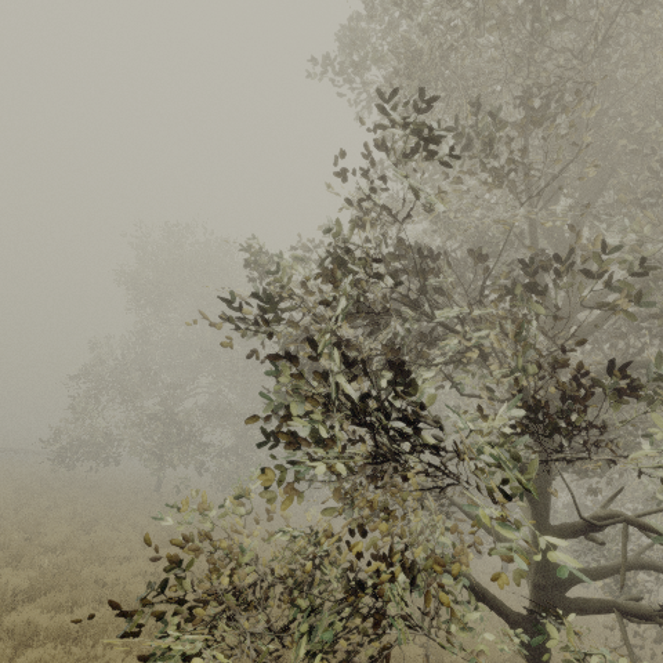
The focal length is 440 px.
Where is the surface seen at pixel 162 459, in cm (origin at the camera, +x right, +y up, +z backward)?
(-904, -684, -2419)

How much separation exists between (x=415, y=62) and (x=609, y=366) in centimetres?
532

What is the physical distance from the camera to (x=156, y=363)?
32.3 m

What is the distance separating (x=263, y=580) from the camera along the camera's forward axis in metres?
4.98

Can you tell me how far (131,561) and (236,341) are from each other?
14.5 m

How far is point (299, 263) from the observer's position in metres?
10.4

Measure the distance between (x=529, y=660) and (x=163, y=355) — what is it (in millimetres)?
29553

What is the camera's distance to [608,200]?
34.7 feet

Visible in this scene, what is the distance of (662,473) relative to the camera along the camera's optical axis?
7348mm

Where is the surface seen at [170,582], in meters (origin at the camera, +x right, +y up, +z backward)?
(-3.96, -6.19, -11.20)

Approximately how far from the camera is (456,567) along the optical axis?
112 inches

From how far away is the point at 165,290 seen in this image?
1111 inches

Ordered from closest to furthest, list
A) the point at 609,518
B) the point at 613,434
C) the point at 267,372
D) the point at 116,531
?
1. the point at 267,372
2. the point at 609,518
3. the point at 613,434
4. the point at 116,531

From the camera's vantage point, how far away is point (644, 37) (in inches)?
257

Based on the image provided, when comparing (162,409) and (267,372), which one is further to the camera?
(162,409)

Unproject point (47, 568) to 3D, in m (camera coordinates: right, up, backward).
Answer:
(-6.93, -5.79, -11.20)

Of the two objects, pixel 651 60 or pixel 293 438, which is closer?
pixel 293 438

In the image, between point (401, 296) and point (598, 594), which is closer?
point (401, 296)

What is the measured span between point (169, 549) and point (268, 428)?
1239 cm

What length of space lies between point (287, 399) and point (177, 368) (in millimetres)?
22536

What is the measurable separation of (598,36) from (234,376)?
915 inches

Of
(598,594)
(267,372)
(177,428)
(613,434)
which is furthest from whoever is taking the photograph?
(177,428)

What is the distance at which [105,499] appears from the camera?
2160 cm
